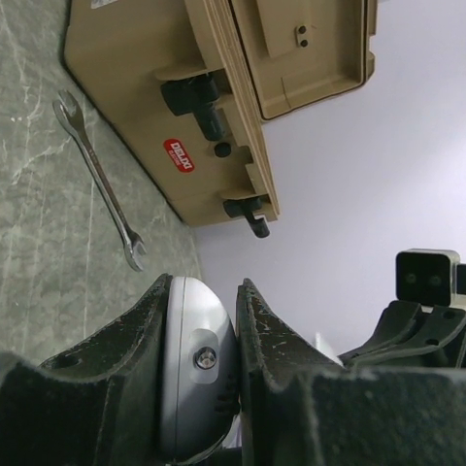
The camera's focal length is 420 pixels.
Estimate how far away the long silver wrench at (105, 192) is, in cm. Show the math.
True size ≈ 22.6 cm
Opposite edges: (59, 92), (142, 270)
Size in the image = √((142 - 59)² + (270 - 92)²) = 196 px
Depth = focal length × true size / size in the image = 420 × 22.6 / 196 = 48.4 cm
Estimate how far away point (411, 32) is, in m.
0.84
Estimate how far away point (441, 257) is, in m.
0.31
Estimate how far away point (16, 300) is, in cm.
30.7
